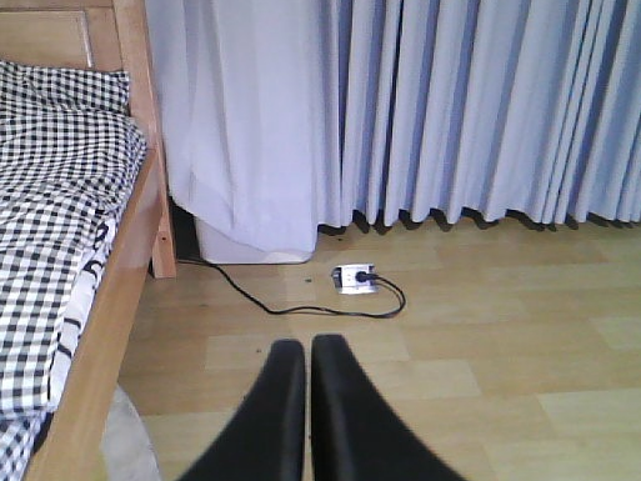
### The spot at pixel column 497, row 264 or the spot at pixel column 280, row 331, farther from camera? Reply in plain English.
My answer is the spot at pixel column 497, row 264.

### How far does the spot at pixel column 234, row 350 lie from the point of view of this shot? Reply in plain English.
It's about 4.9 feet away.

### From where this photo was taken, how far away is the spot at pixel column 407, row 119? Reply in plain English.
Looks like 5.8 feet.

### how far away is the spot at pixel column 407, row 119 from the spot at pixel column 279, row 150
Reply in plain English.
Around 1.3 feet.

### What's the distance from my viewpoint to the spot at pixel column 335, row 0? Reply in plain English.
Approximately 5.2 feet.

### What depth would a depth sensor at the camera report for the spot at pixel column 601, row 319? Reply in plain English.
5.4 feet or so.

### depth from camera for the spot at pixel column 279, row 150
Reply in plain English.
5.4 feet.

